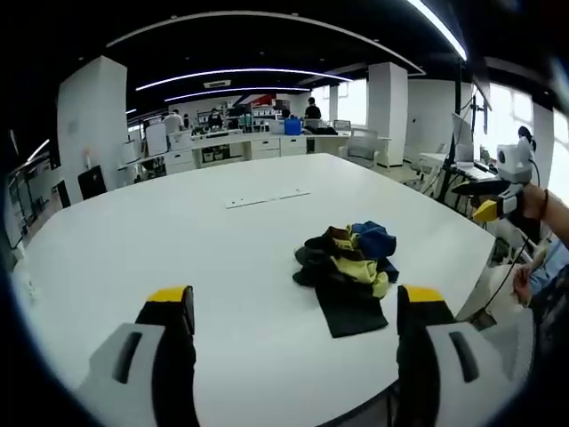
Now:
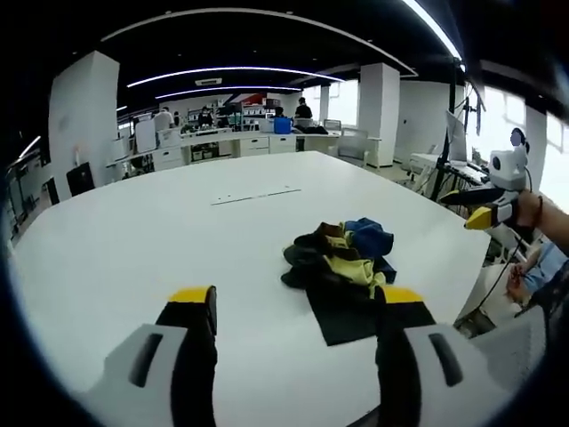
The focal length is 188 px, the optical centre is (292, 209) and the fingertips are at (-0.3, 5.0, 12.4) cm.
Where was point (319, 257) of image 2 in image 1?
[326, 258]
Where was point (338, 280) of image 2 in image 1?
[343, 279]
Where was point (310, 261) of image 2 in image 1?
[319, 262]
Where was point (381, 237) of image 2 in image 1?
[384, 240]
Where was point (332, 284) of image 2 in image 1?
[339, 282]
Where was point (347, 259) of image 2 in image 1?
[352, 260]
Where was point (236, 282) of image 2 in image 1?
[245, 282]
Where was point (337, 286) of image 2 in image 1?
[343, 284]
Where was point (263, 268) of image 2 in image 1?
[273, 269]
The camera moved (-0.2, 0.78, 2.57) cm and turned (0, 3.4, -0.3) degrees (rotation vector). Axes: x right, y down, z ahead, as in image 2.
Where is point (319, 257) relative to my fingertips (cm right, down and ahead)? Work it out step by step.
Match in image 1: (326, 258)
Lens distortion: small
Corrected for the turn = (326, 258) rotated by (0, -3.4, 0.3) degrees = (314, 258)
Disparity in x = 314 - 319 = -5 px, too small to triangulate
Estimated depth ~ 25.5 cm
Right of the camera ~ 3.6 cm
Down from the camera ~ 6.7 cm
From the fingertips = (right, down, depth) - fingertips = (3.6, 6.7, 25.5) - (-0.3, 5.0, 12.4) = (3.9, 1.7, 13.1) cm
Between the fingers? no
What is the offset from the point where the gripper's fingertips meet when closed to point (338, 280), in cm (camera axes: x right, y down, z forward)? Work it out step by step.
Match in image 1: (343, 279)
Lens distortion: small
Corrected for the turn = (343, 279) rotated by (0, -3.4, 0.3) degrees = (331, 278)
Disparity in x = 331 - 338 = -7 px, too small to triangulate
Estimated depth ~ 24.1 cm
Right of the camera ~ 6.2 cm
Down from the camera ~ 9.8 cm
From the fingertips = (right, down, depth) - fingertips = (6.2, 9.8, 24.1) - (-0.3, 5.0, 12.4) = (6.5, 4.8, 11.7) cm
Between the fingers? no
